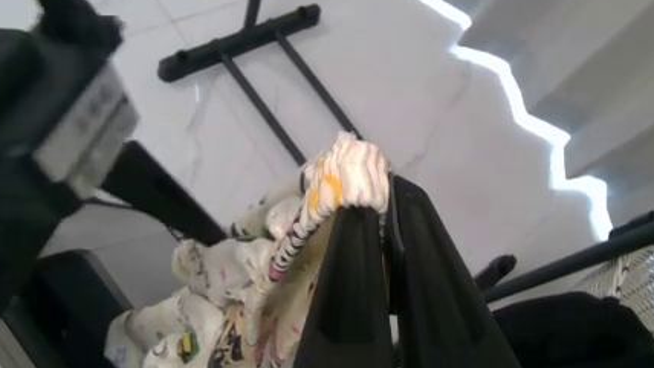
For this image, is the camera closer to the point at [135, 228] or not, when compared with the point at [382, 34]? Write 1 for yes and 0 for no.
1
Which is closest to the camera between the point at [546, 16] and the point at [109, 245]? Reply in plain English.
The point at [109, 245] is the nearer one.
Find the depth of the point at [12, 364]. Reply in plain English.
13.7 inches.
Camera-to-point at [451, 167] range? Reply in plain English.
Somewhere near 45.3 inches.
